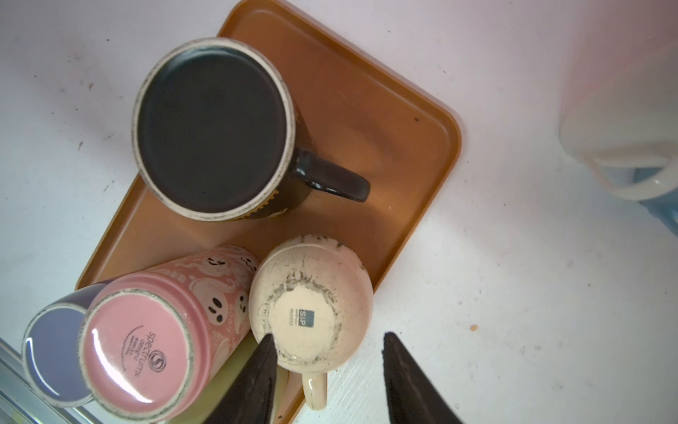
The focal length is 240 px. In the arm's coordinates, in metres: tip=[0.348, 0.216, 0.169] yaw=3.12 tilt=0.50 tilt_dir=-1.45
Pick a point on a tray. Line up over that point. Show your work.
Tray: pixel (385, 131)
Spot straight below the gripper: (329, 295)
Error right in the image: about 0.053 m
Error up in the image: about 0.130 m
Image right, in the arm's axes = (cos(yaw), sin(yaw)) = (cos(3.12), sin(3.12)) = (-1.000, 0.022)
Image up, in the arm's axes = (-sin(yaw), cos(yaw)) = (-0.022, -1.000)
Move = error right * image right + error up * image up = 0.053 * (-1.000, 0.022) + 0.130 * (-0.022, -1.000) = (-0.056, -0.129) m
Target = tip + move = (0.348, 0.216) + (-0.056, -0.129) = (0.292, 0.087) m
Length of the move = sqrt((-0.056)^2 + (-0.129)^2) = 0.141 m
Lined up before the move (within 0.02 m)? 0.141 >= 0.02, so no
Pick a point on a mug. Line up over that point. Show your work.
Mug: pixel (227, 159)
Spot straight below the gripper: (329, 295)
Error right in the image: about -0.061 m
Error up in the image: about 0.082 m
Image right, in the arm's axes = (cos(yaw), sin(yaw)) = (cos(3.12), sin(3.12)) = (-1.000, 0.022)
Image up, in the arm's axes = (-sin(yaw), cos(yaw)) = (-0.022, -1.000)
Move = error right * image right + error up * image up = -0.061 * (-1.000, 0.022) + 0.082 * (-0.022, -1.000) = (0.059, -0.083) m
Target = tip + move = (0.348, 0.216) + (0.059, -0.083) = (0.407, 0.133) m
Length of the move = sqrt(0.059^2 + (-0.083)^2) = 0.102 m
Lined up before the move (within 0.02 m)? 0.102 >= 0.02, so no
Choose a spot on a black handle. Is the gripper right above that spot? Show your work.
Black handle: pixel (323, 175)
Spot straight below the gripper: (329, 295)
Error right in the image: about -0.004 m
Error up in the image: about 0.075 m
Image right, in the arm's axes = (cos(yaw), sin(yaw)) = (cos(3.12), sin(3.12)) = (-1.000, 0.022)
Image up, in the arm's axes = (-sin(yaw), cos(yaw)) = (-0.022, -1.000)
Move = error right * image right + error up * image up = -0.004 * (-1.000, 0.022) + 0.075 * (-0.022, -1.000) = (0.002, -0.075) m
Target = tip + move = (0.348, 0.216) + (0.002, -0.075) = (0.350, 0.141) m
Length of the move = sqrt(0.002^2 + (-0.075)^2) = 0.075 m
Lined up (within 0.02 m)? 0.075 >= 0.02, so no
